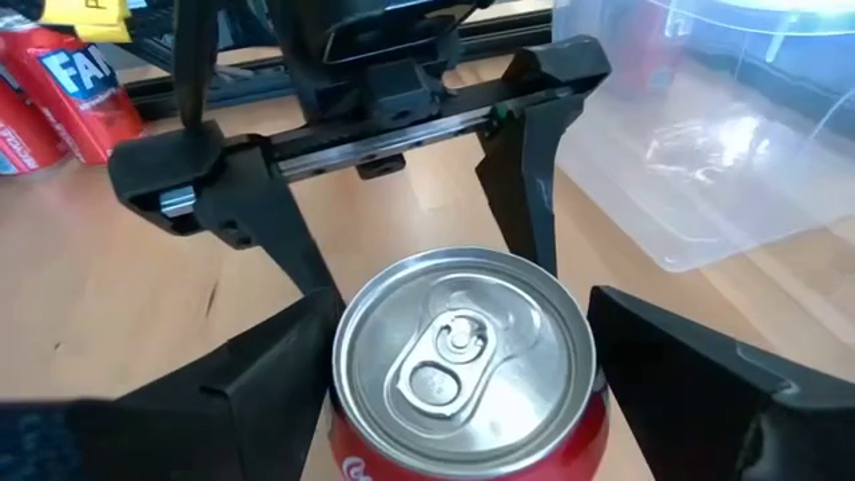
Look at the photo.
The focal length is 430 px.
A pointer held at the red cola can near (470, 392) should indicate the red soda can near (63, 72). Which way in the image does it aim horizontally, left or right?
left
Suppose someone at the camera is told the red cola can near (470, 392) is rightward of the red soda can near (63, 72). Were they told the truth?
yes
